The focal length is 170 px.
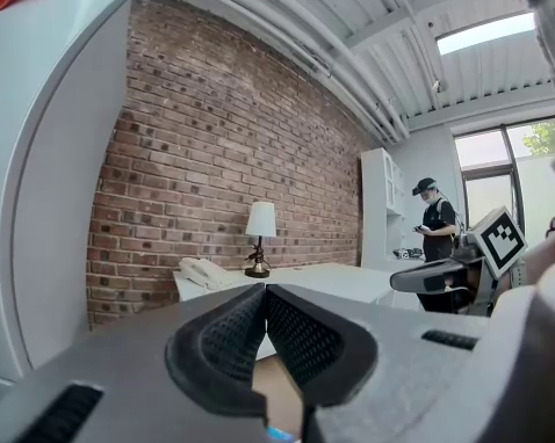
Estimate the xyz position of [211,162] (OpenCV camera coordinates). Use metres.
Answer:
(-0.333, -0.297, 0.820)

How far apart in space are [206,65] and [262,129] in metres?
0.54

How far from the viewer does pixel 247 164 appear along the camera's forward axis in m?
0.96

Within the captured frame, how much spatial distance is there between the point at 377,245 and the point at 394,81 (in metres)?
2.03

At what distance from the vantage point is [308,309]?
8.2 centimetres

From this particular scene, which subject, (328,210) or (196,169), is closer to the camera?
(196,169)

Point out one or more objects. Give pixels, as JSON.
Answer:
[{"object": "person", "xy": [434, 226]}]

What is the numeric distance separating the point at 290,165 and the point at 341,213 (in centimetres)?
73.4

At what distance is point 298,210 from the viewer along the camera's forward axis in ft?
4.03

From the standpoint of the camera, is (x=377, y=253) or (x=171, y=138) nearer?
(x=171, y=138)

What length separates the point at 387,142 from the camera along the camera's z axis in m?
2.56

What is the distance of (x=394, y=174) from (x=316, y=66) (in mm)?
1463

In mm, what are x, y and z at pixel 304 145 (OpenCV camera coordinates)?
(219, -583, 1272)

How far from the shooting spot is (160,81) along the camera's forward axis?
603 mm

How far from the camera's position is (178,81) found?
2.162ft

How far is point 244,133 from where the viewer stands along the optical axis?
93.5cm

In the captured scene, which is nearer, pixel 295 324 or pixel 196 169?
pixel 295 324

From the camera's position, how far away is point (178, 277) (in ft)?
2.12
